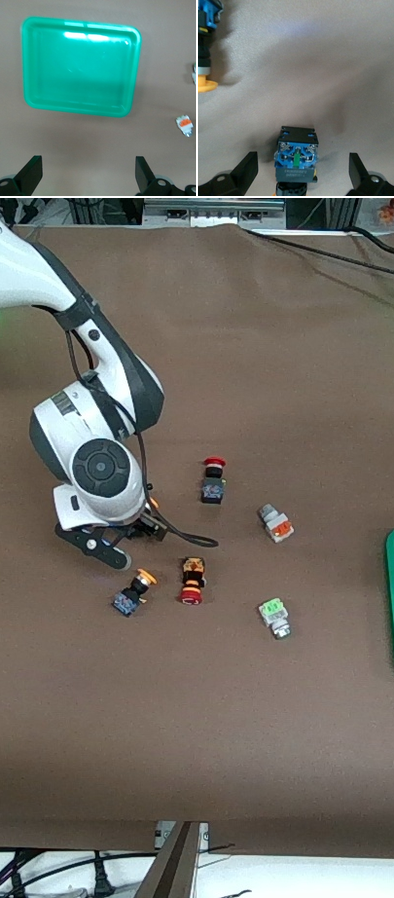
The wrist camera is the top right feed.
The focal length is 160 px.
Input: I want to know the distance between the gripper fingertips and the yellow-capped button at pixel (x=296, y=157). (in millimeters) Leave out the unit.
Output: 37
